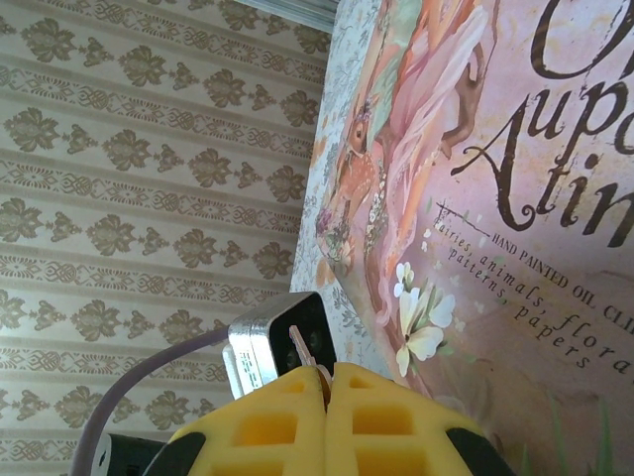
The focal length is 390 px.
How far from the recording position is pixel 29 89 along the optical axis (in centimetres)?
59.0

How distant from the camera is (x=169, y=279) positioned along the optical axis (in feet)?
2.153

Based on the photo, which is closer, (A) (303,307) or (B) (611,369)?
(B) (611,369)

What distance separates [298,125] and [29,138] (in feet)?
1.416

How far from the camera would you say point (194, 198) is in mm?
665

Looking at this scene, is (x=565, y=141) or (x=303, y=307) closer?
(x=565, y=141)

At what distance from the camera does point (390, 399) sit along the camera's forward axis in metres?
0.073

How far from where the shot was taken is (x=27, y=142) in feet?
1.938

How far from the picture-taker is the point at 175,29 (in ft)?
2.125

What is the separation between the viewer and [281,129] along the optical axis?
27.76 inches

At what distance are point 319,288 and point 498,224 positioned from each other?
398 millimetres

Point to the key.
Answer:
(299,343)

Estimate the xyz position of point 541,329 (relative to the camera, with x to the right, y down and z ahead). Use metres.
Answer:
(0.044, 0.018, 0.077)

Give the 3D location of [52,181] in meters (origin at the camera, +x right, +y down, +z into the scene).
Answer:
(-0.421, -0.088, 0.602)

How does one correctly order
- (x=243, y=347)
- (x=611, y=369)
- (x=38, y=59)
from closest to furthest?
(x=611, y=369), (x=243, y=347), (x=38, y=59)

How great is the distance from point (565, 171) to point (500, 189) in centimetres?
1.9

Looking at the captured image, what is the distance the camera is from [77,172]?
24.10 inches

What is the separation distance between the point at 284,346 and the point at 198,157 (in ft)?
1.883
